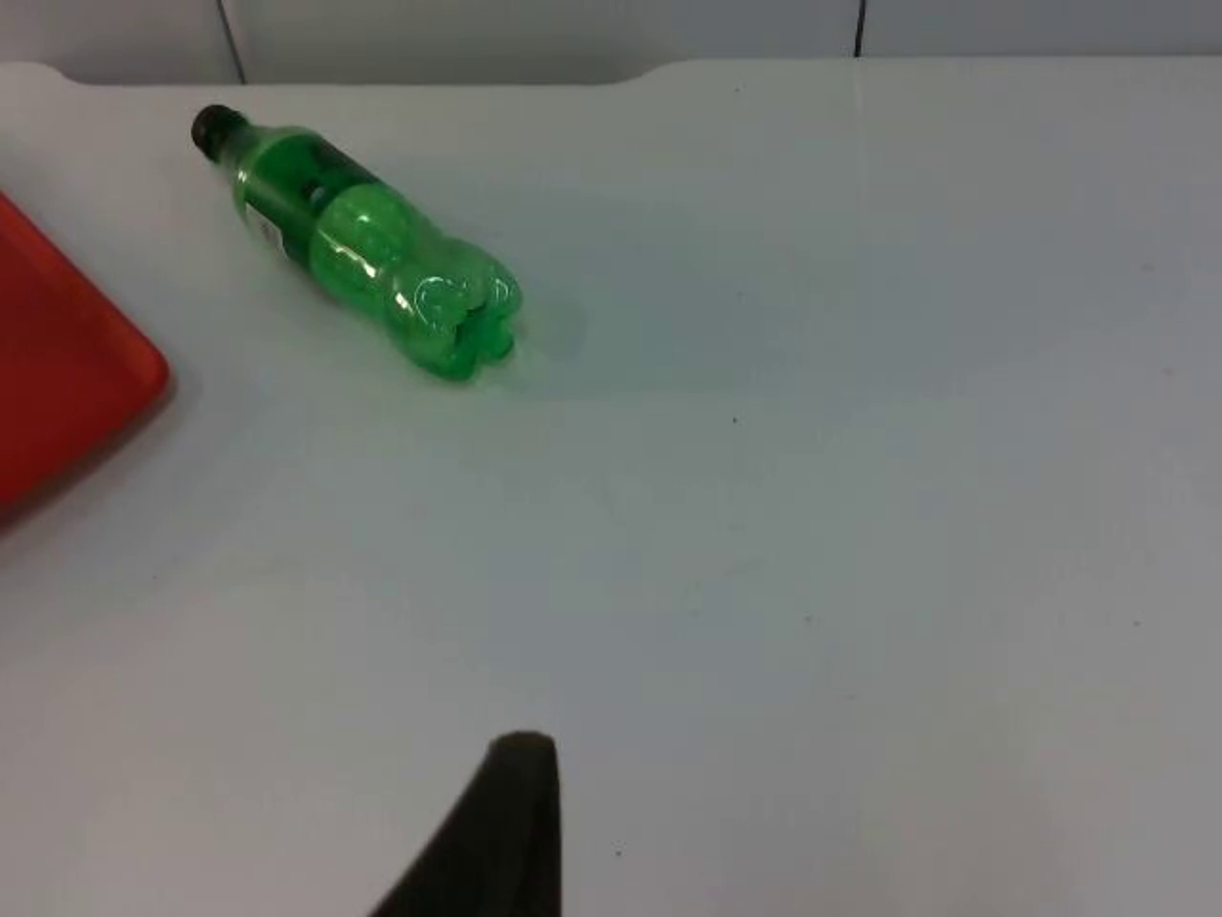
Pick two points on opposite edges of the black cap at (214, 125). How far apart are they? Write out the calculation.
Actual span ≈ 2.7 cm
Opposite edges: (198, 148), (228, 109)
Span in pixels = √((228 - 198)² + (148 - 109)²) = 49 px
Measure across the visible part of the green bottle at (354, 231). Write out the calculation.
Actual span ≈ 5.7 cm
Opposite edges: (316, 280), (390, 187)
Span in pixels = √((390 - 316)² + (280 - 187)²) = 119 px
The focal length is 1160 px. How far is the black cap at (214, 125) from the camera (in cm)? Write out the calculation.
Distance = focal length × actual span / span in pixels = 1160 × 2.7 / 49 = 63.9 cm
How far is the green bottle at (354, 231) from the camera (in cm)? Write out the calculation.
Distance = focal length × actual span / span in pixels = 1160 × 5.7 / 119 = 55.6 cm
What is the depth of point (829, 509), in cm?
49.6
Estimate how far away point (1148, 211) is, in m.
0.61
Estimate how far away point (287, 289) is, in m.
0.61
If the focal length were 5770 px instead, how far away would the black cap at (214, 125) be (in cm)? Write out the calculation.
Distance = focal length × actual span / span in pixels = 5770 × 2.7 / 49 = 317.9 cm
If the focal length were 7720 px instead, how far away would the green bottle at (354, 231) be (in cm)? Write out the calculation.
Distance = focal length × actual span / span in pixels = 7720 × 5.7 / 119 = 369.8 cm
